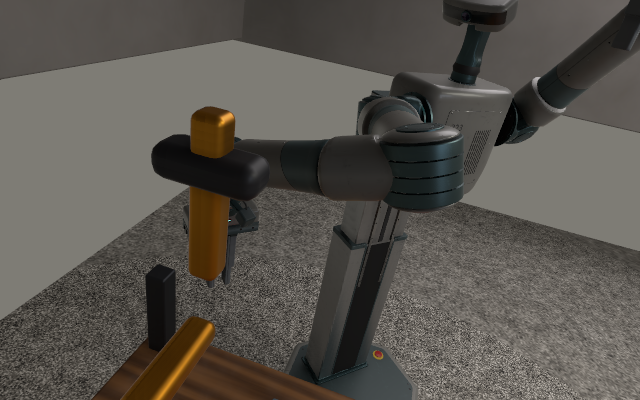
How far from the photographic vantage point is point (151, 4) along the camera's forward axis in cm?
187.6

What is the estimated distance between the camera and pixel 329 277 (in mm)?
1444

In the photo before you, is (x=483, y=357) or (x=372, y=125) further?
(x=483, y=357)

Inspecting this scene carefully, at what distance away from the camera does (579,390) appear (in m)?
2.15

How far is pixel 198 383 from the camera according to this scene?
0.95 metres

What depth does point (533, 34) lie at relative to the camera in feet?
8.13

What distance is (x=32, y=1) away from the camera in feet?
4.39

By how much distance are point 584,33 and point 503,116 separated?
1.92 m

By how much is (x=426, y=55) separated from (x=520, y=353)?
1.93m

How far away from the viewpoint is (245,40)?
9.811 feet

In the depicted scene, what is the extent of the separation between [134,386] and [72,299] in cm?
198.9

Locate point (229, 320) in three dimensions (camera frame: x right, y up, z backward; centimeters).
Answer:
(-48.2, -64.2, -215.9)

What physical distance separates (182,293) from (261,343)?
0.56 meters

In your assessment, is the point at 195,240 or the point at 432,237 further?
the point at 432,237

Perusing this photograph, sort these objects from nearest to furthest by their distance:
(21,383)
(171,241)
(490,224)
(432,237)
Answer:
1. (21,383)
2. (171,241)
3. (432,237)
4. (490,224)

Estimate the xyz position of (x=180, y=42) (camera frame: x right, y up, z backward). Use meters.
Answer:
(-0.747, 0.843, -2.168)

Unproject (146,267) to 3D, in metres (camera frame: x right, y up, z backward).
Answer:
(-1.030, -0.401, -2.406)

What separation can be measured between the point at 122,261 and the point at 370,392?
1.64 meters

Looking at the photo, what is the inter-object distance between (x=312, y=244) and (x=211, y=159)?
2.50 m

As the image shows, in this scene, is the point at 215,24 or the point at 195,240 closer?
the point at 195,240

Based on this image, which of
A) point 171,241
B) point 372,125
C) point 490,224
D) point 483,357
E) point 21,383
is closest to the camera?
point 372,125

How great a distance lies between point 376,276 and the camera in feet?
4.74

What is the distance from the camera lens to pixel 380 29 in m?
2.71
